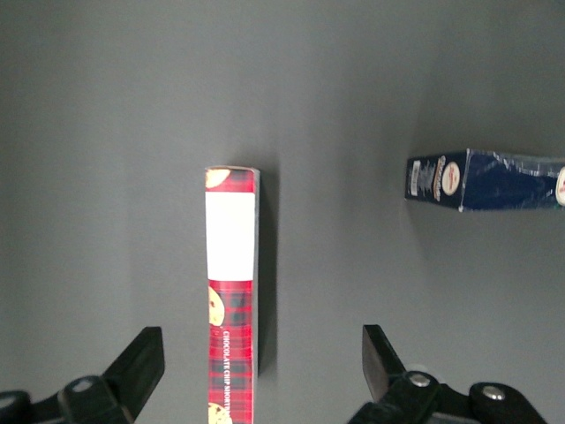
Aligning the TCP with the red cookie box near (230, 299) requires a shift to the left.
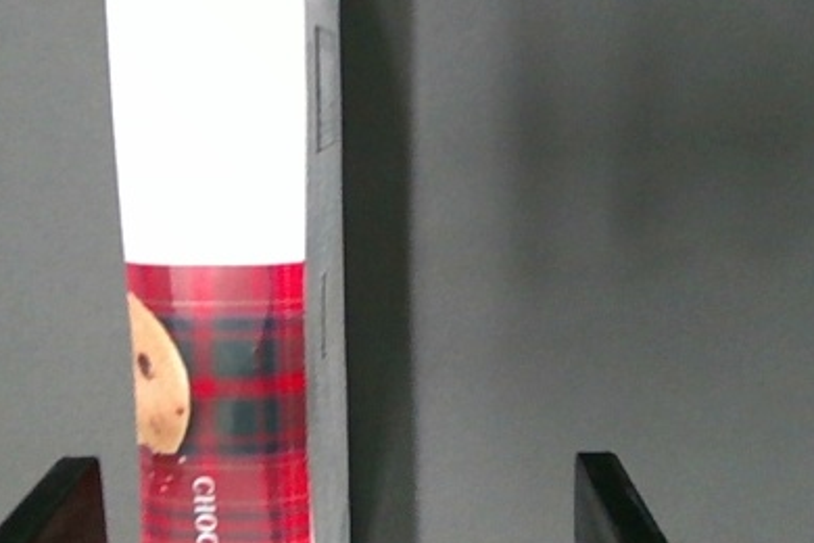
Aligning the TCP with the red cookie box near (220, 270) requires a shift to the left.
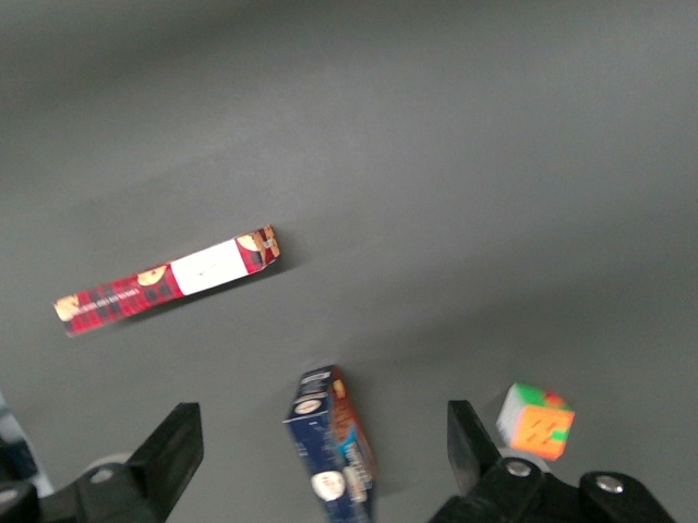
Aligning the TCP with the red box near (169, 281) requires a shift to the left.
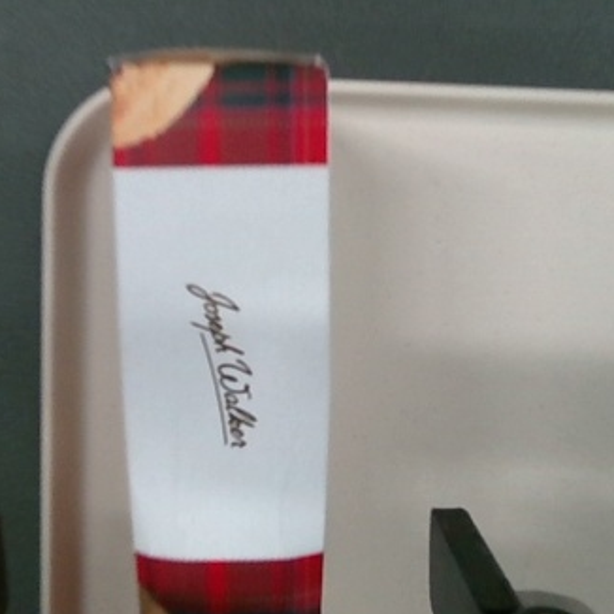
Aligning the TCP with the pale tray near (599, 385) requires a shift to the right.
